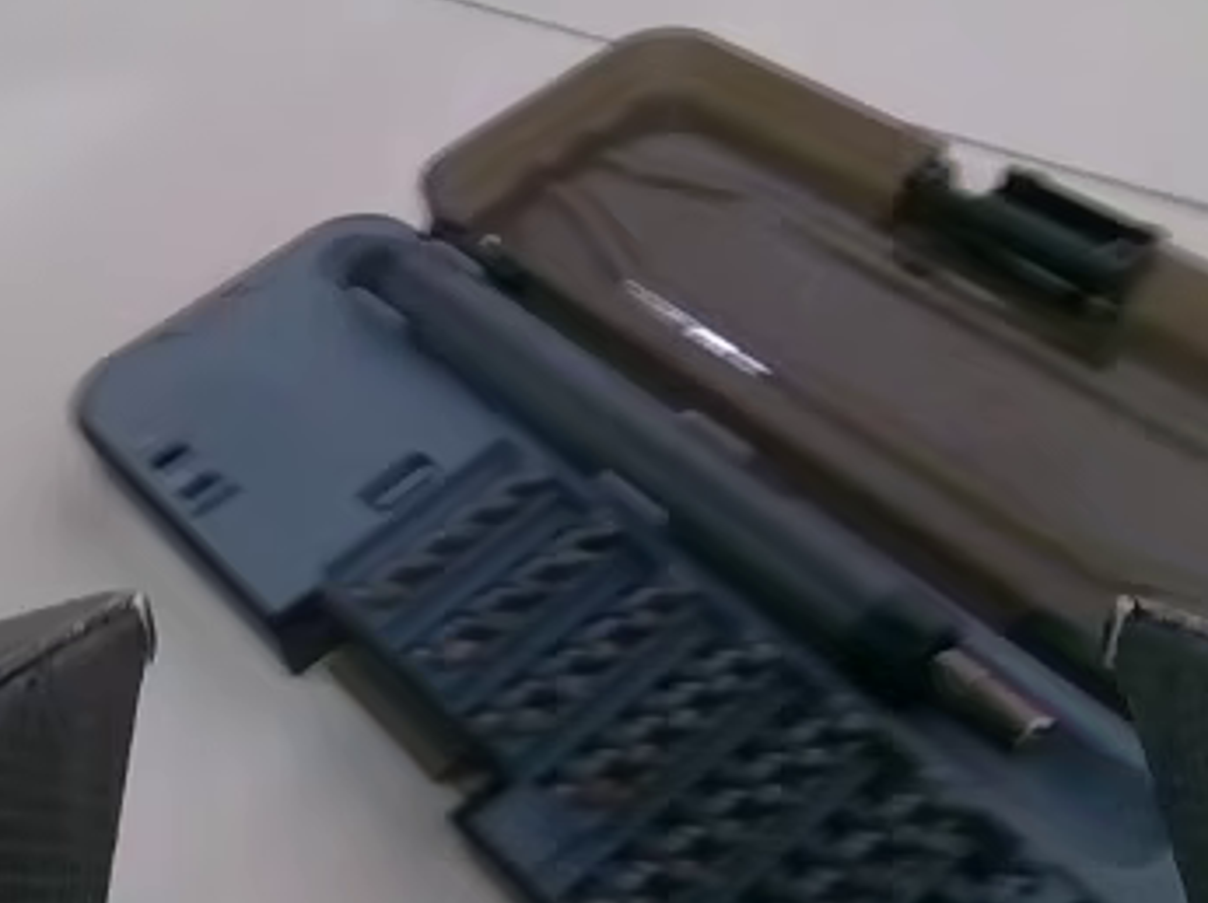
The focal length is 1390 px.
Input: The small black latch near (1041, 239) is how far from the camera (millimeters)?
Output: 261 mm
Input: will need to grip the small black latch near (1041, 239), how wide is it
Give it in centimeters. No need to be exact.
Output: 2 cm
